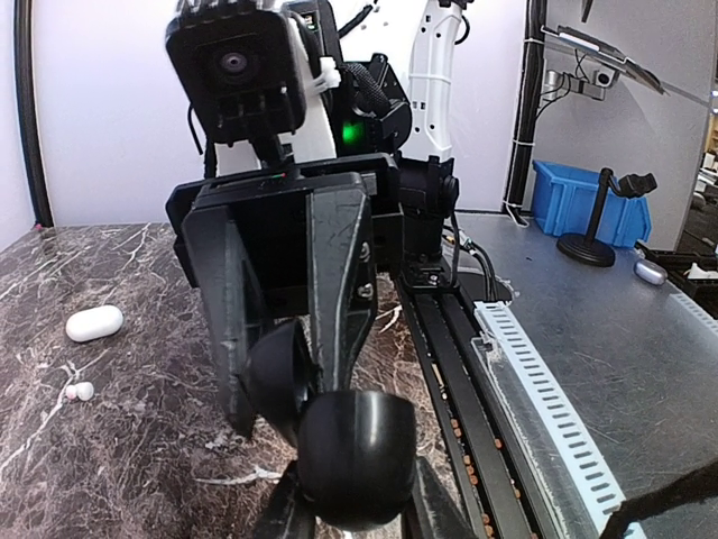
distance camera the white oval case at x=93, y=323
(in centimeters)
34 centimeters from the camera.

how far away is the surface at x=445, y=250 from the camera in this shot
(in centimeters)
It's roughly 54 centimeters from the lens.

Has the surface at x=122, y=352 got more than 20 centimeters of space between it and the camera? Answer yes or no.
Yes

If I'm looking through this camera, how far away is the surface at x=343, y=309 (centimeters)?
I'd say 12 centimeters.

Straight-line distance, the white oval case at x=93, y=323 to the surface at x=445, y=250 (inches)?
Best guess: 18 inches.

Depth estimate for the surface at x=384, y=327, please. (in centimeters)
About 40 centimeters.

